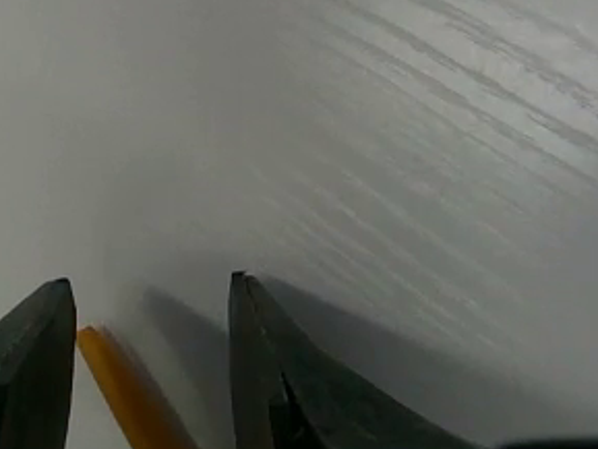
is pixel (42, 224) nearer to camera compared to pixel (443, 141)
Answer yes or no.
No
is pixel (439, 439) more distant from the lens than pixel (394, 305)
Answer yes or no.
No
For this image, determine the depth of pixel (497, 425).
It's roughly 132 mm from the lens.
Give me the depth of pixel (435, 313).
135 mm from the camera.
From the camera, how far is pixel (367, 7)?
Maybe 137 mm.
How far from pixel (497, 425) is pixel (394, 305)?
24 mm or so.
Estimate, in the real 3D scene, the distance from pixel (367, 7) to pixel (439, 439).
About 81 mm.
